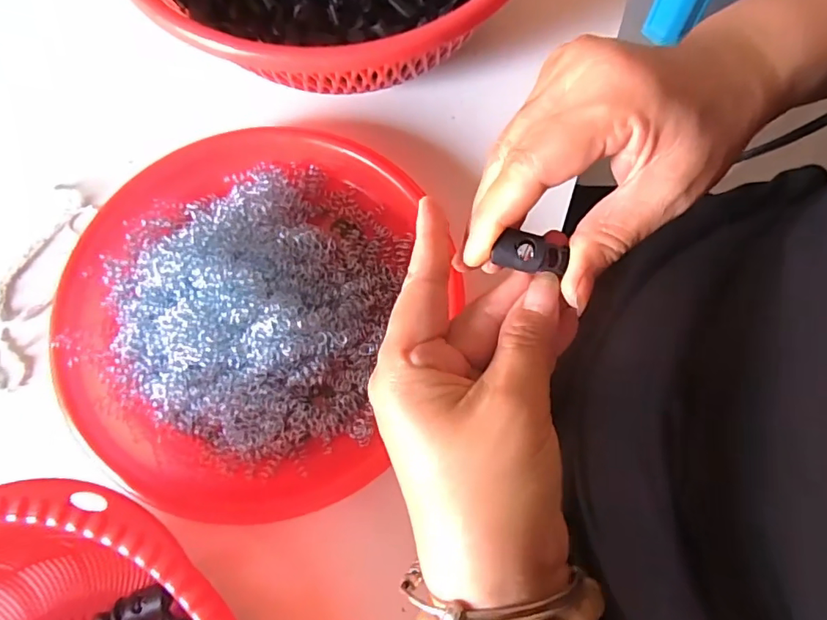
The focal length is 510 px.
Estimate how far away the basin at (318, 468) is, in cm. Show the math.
Edge pixels: (238, 129), (235, 524)
Physical span ≈ 22.4 cm
Apparent span = √((238 − 235)² + (524 − 129)²) = 395 px
Depth = focal length × physical span ÷ apparent span = 510 × 22.4 ÷ 395 = 28.9 cm
